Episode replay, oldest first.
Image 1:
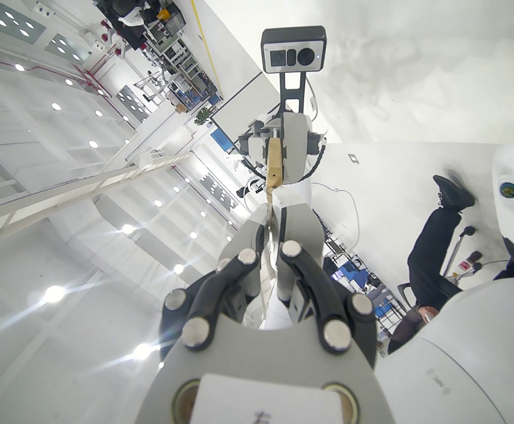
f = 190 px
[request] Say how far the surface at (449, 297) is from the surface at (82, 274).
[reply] Taking depth into account, the surface at (449, 297) and the surface at (82, 274) are 4.43m apart.
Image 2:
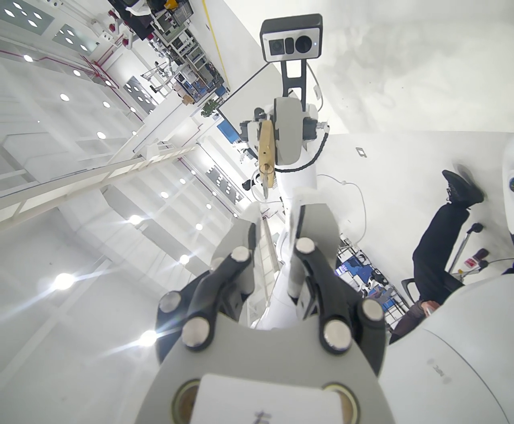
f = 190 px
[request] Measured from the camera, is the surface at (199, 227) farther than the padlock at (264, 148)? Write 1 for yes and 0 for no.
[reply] 1
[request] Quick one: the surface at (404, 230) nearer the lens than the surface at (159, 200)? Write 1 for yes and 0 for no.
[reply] 1
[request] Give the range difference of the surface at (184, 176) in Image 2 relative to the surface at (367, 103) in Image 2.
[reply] With the surface at (367, 103) in Image 2 set to zero depth, the surface at (184, 176) in Image 2 sits at 5.76m.
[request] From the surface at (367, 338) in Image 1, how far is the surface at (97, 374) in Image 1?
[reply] The real-world distance between the surface at (367, 338) in Image 1 and the surface at (97, 374) in Image 1 is approximately 4.07m.
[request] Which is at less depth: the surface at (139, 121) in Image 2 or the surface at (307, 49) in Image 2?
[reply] Looking at the surface at (139, 121) in Image 2 and the surface at (307, 49) in Image 2, the camera sits closer to the surface at (307, 49) in Image 2.
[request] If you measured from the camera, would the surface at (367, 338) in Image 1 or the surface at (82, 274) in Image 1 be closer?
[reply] Looking at the surface at (367, 338) in Image 1 and the surface at (82, 274) in Image 1, what sits nearer the lens is the surface at (367, 338) in Image 1.
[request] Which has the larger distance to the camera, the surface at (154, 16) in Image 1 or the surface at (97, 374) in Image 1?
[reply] Between the surface at (154, 16) in Image 1 and the surface at (97, 374) in Image 1, the more distant from the lens is the surface at (154, 16) in Image 1.
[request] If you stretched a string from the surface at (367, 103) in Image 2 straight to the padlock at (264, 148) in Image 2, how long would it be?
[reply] The 3D distance between the surface at (367, 103) in Image 2 and the padlock at (264, 148) in Image 2 comes to 0.28m.
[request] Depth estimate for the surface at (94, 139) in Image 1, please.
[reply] Along the camera's viewing axis, the surface at (94, 139) in Image 1 is 4.16m out.
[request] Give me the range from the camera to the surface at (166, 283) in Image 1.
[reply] The camera depth at the surface at (166, 283) in Image 1 is 3.85m.
